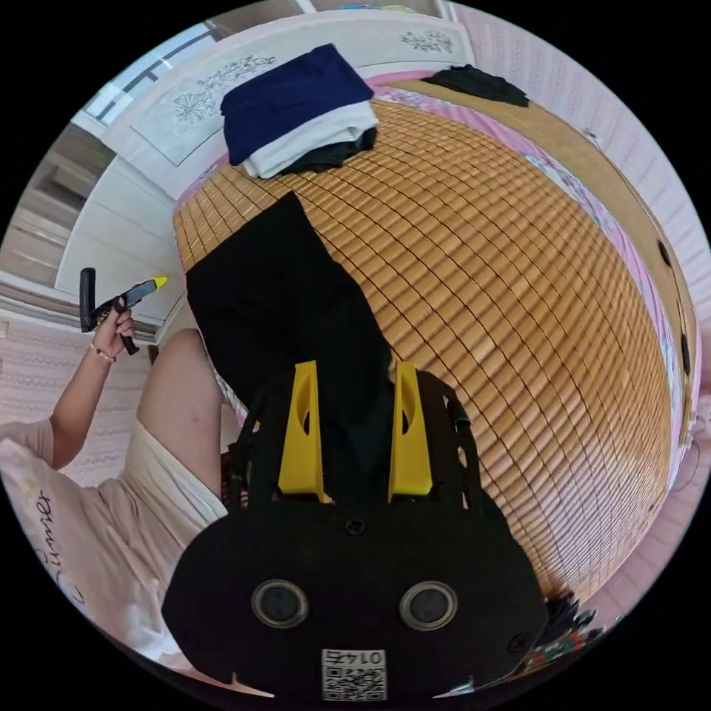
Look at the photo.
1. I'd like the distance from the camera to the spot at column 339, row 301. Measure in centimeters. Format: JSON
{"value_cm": 29.9}
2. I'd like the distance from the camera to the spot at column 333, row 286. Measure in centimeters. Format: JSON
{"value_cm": 30.7}
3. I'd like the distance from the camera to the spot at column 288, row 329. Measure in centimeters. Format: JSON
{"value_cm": 30.7}
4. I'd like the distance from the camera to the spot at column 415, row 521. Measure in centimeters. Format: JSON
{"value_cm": 4.4}
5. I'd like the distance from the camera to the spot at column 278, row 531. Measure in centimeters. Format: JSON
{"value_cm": 4.2}
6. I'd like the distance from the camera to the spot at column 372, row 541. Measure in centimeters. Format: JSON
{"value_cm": 4.0}
